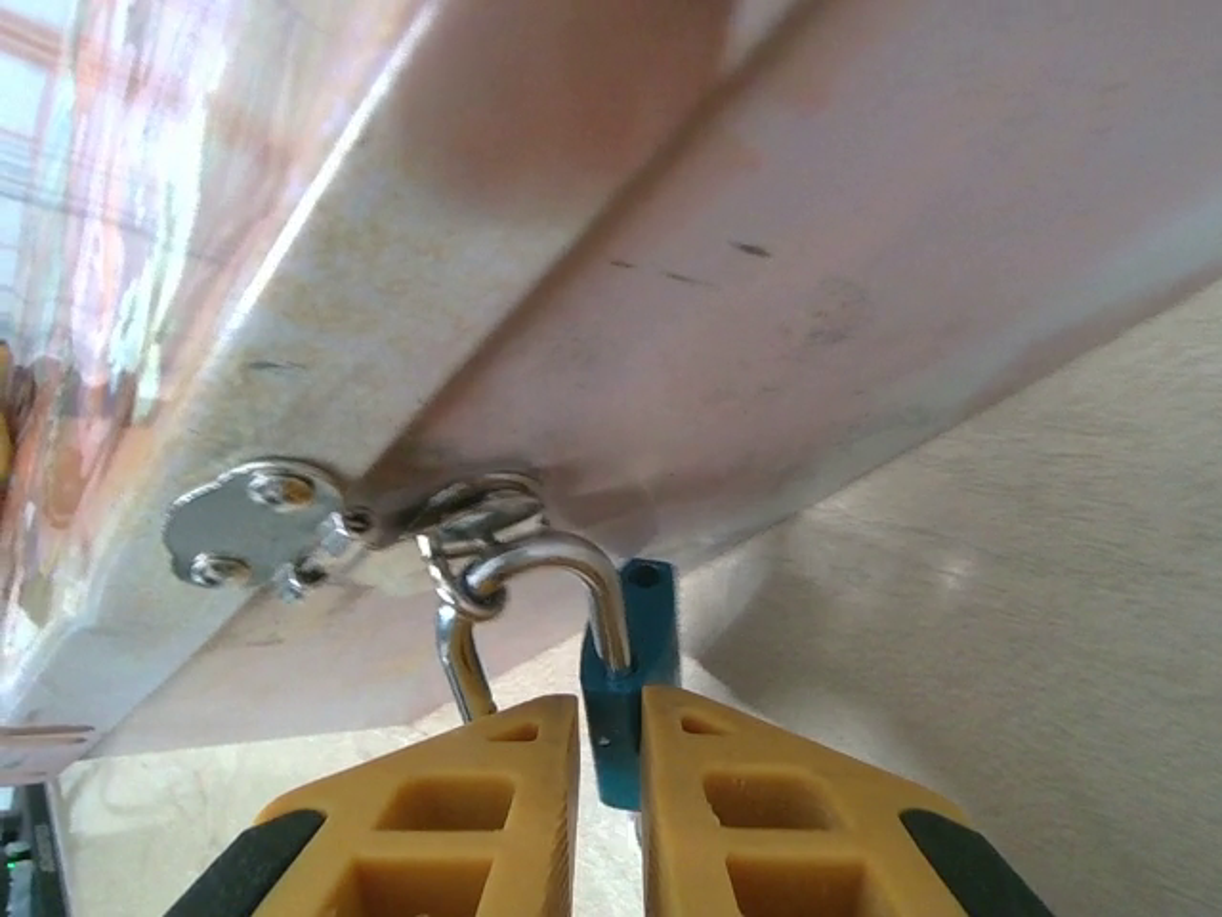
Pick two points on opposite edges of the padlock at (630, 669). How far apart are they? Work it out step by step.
Physical size ≈ 3.6 cm
Opposite edges: (630, 560), (630, 810)
Apparent size = 810 - 560 = 250 px
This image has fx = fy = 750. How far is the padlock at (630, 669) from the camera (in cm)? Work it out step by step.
Depth = focal length * physical size / apparent size = 750 * 3.6 / 250 = 10.8 cm
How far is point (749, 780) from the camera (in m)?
0.072
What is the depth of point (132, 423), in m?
0.072
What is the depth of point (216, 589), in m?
0.078
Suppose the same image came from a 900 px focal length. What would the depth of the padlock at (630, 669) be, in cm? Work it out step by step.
Depth = focal length * physical size / apparent size = 900 * 3.6 / 250 = 13.0 cm
